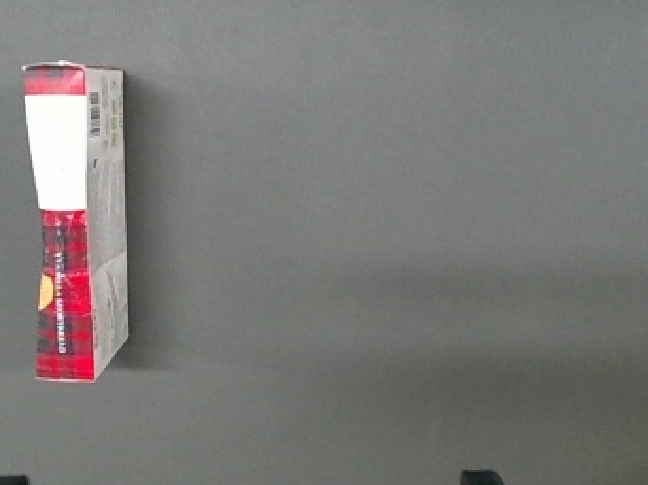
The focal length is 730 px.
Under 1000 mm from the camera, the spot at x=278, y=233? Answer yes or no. yes
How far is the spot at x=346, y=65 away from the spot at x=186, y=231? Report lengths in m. 0.171 m
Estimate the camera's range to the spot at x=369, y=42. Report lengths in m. 0.528 m
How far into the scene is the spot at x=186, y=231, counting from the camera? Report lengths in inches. 21.8 in
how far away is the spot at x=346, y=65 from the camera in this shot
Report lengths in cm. 53.1 cm
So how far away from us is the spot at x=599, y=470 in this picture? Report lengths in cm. 61.0 cm
